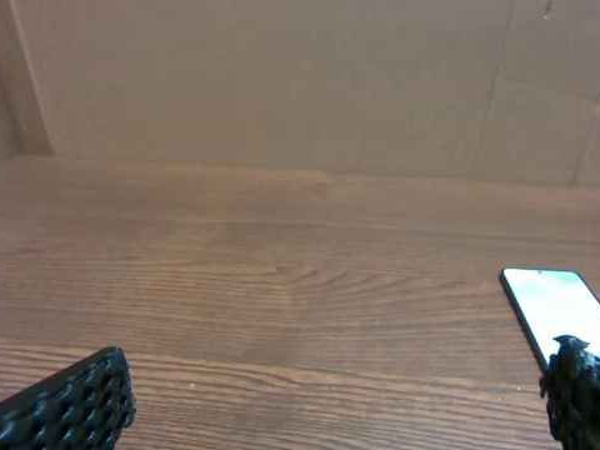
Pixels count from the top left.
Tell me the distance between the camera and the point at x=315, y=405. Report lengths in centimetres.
27.2 cm.
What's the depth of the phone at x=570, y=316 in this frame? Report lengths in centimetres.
32.9 cm.
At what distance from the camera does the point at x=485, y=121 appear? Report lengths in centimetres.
54.7 cm.
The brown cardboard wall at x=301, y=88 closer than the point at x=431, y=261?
No.
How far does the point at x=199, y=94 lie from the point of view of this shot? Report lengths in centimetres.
58.9 cm.
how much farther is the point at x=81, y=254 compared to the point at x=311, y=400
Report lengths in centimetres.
16.0 cm.
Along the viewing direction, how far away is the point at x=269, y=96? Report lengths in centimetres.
57.6 cm.
